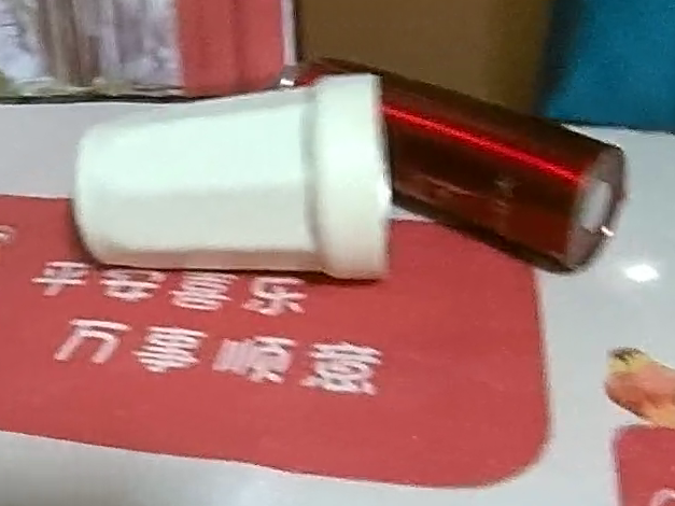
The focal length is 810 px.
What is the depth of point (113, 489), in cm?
27.9
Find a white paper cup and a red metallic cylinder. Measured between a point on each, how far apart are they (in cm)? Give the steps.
White paper cup: pixel (278, 183), depth ≈ 31.7 cm
Red metallic cylinder: pixel (530, 183), depth ≈ 33.6 cm
Difference in the image plane ≈ 11.5 cm
Depth difference = 33.6 - 31.7 = 1.9 cm
Total distance = √(difference in the image plane² + depth difference²) = √(11.5² + 1.9²) = 11.7 cm
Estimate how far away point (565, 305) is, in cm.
33.9
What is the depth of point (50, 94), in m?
0.778
